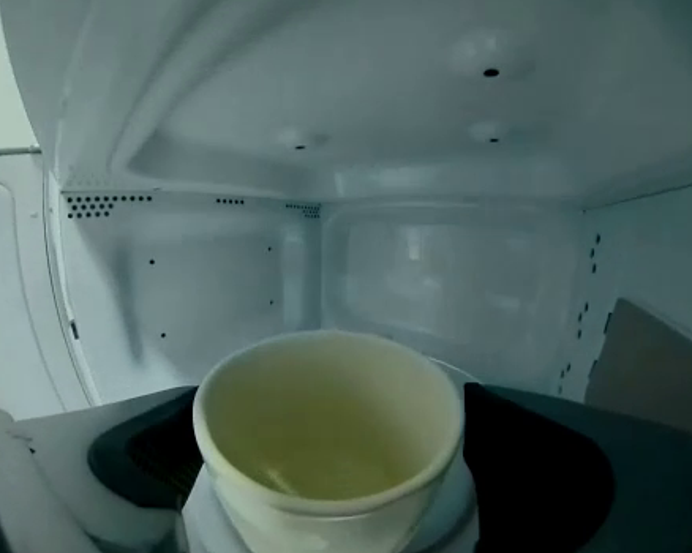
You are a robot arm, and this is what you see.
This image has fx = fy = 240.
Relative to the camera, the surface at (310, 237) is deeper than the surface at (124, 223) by 0.196 meters.
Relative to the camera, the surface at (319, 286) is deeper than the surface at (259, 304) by 0.081 meters.
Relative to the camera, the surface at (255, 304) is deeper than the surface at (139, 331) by 0.109 meters.
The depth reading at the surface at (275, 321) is 0.295 meters.
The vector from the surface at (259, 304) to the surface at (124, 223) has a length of 0.167 meters.
